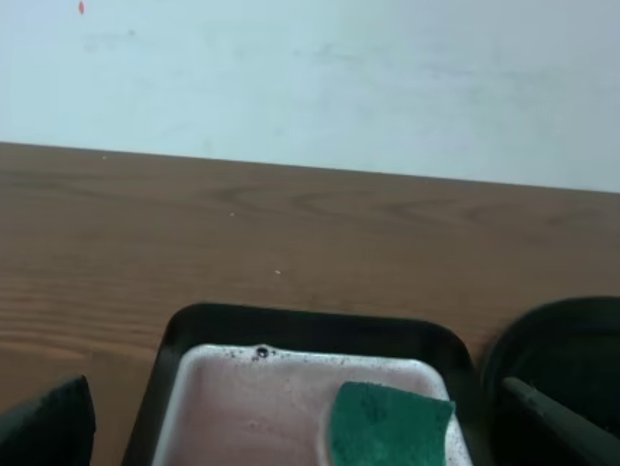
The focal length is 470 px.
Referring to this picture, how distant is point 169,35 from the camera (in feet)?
1.66

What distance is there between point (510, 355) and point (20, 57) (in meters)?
0.56

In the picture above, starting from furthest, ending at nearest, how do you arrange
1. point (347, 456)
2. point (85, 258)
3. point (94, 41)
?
1. point (94, 41)
2. point (85, 258)
3. point (347, 456)

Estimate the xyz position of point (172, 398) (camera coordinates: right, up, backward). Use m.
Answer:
(-0.081, -0.097, -0.272)

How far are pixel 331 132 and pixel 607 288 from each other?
336mm

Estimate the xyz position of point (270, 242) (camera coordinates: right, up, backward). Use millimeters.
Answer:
(-37, -9, -445)

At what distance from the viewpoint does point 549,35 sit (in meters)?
0.55

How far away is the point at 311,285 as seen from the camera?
39.8 centimetres

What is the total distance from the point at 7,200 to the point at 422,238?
41.7cm

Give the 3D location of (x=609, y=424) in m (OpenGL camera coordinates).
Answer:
(0.192, -0.123, -0.305)

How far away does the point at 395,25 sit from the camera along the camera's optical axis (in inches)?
20.65

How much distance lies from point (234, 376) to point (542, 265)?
1.103 ft

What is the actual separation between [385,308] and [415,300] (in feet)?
0.10

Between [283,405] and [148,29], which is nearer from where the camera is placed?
[283,405]

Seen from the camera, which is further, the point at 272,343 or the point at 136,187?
the point at 136,187

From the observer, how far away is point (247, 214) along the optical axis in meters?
0.48

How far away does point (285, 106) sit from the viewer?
21.98 inches

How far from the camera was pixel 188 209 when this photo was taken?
18.83 inches

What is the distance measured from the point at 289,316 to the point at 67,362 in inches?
5.77

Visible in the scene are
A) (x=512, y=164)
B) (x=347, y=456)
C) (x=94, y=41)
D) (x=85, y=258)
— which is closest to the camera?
(x=347, y=456)

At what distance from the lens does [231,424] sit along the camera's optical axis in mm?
263

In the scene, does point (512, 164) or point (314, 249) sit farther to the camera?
point (512, 164)

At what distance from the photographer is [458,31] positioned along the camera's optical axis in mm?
535
